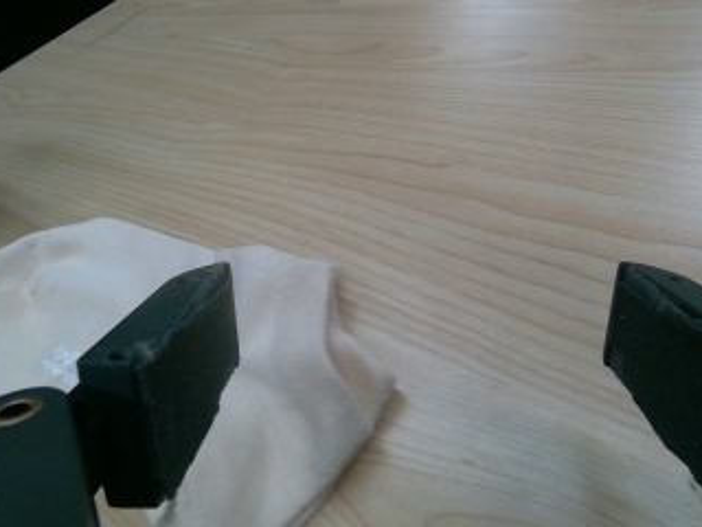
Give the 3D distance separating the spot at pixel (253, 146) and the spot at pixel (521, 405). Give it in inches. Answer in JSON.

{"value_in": 7.6}

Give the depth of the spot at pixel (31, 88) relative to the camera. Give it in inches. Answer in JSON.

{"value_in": 16.2}

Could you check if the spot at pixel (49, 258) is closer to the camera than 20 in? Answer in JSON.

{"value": true}

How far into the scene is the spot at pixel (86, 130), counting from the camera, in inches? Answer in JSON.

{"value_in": 13.0}

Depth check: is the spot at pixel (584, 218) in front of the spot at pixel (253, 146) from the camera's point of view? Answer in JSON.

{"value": true}

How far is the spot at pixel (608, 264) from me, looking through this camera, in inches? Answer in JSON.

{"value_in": 6.0}

